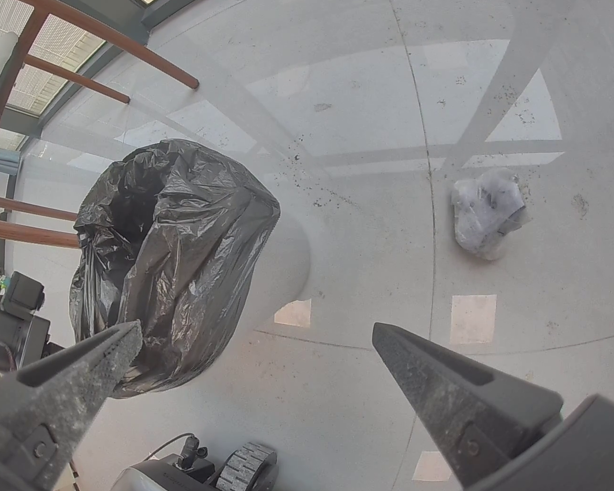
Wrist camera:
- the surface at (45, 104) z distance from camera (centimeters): 88
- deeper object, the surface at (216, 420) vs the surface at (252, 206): surface at (216, 420)
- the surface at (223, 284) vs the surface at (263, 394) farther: surface at (263, 394)
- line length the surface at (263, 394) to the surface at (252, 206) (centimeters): 42
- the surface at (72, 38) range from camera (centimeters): 51
